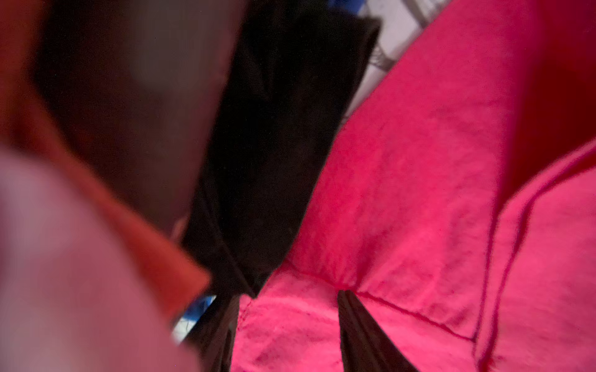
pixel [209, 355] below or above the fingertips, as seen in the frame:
Below
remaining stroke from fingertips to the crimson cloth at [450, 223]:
0.7 in
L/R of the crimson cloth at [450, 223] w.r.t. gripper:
Right
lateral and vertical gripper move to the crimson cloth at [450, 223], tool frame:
3.0 in to the right and 1.1 in up
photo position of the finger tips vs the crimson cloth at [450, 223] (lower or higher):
Lower
